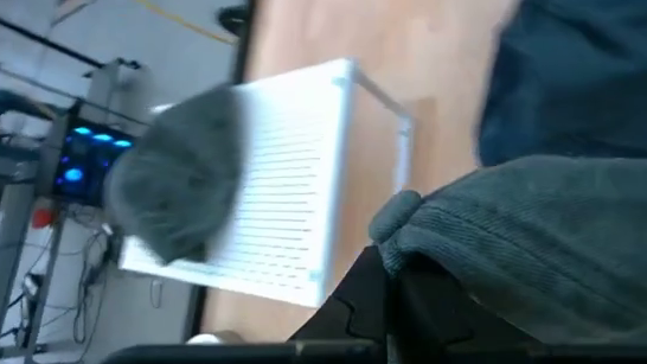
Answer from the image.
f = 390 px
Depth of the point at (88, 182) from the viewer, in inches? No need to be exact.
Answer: 88 inches.
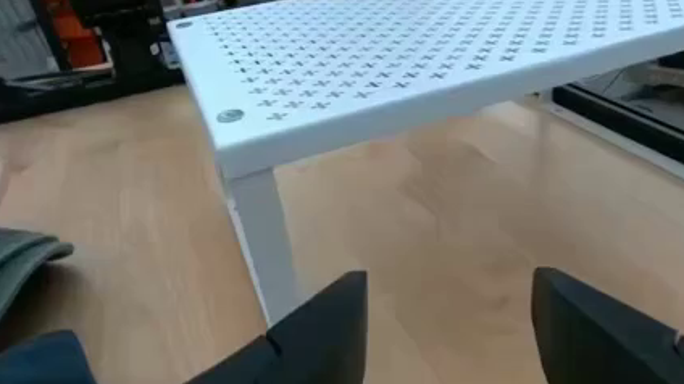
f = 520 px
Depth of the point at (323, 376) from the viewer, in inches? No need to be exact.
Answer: 3 inches.
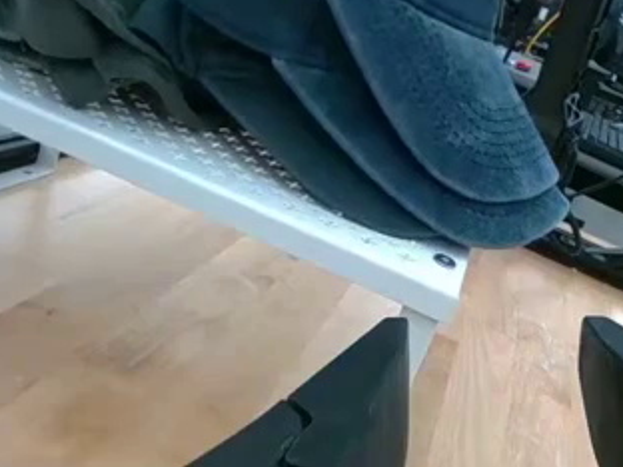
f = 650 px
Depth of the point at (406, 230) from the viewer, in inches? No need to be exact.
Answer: 10 inches.
